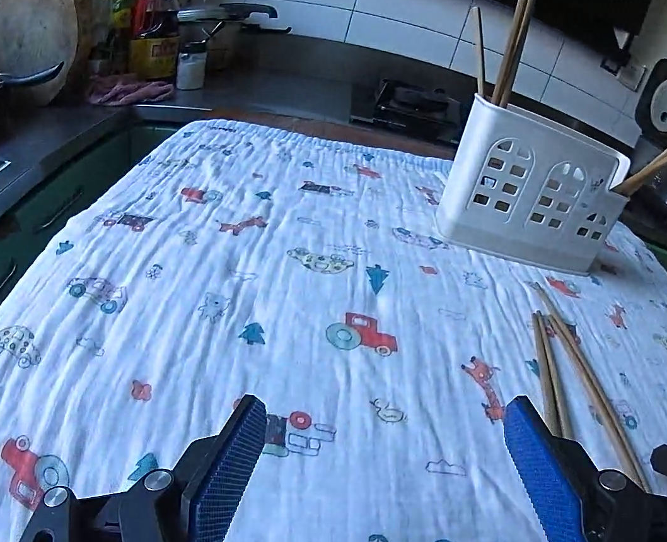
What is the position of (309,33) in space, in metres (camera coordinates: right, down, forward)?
(-0.095, -0.711, 1.010)

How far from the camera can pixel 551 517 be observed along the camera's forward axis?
0.217 ft

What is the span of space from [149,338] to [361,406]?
131mm

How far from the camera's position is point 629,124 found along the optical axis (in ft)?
3.43

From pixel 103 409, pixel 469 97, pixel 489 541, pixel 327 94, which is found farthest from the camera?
pixel 469 97

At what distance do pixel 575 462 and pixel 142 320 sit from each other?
0.23 metres

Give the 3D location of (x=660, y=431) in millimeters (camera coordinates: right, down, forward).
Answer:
(252, 123, 204)

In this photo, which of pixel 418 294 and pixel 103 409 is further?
pixel 418 294

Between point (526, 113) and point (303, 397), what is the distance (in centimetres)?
33.7

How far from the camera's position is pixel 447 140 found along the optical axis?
751 mm

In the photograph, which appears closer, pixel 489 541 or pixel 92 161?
pixel 489 541

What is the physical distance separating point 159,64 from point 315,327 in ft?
2.60

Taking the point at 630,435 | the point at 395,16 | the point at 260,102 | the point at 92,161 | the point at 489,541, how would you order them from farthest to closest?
the point at 395,16, the point at 260,102, the point at 92,161, the point at 630,435, the point at 489,541

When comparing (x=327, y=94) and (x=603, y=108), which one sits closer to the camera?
(x=327, y=94)

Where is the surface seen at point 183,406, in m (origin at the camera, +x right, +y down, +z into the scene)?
(-0.080, 0.068, 0.183)

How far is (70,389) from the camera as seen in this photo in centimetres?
17.1

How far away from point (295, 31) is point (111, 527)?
4.015ft

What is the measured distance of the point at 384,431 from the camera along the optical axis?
0.19 metres

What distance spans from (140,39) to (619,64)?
136.7 cm

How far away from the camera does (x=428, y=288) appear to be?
11.80 inches

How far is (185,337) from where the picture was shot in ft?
0.72

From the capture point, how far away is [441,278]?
31.3cm

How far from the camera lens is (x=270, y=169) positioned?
17.07 inches
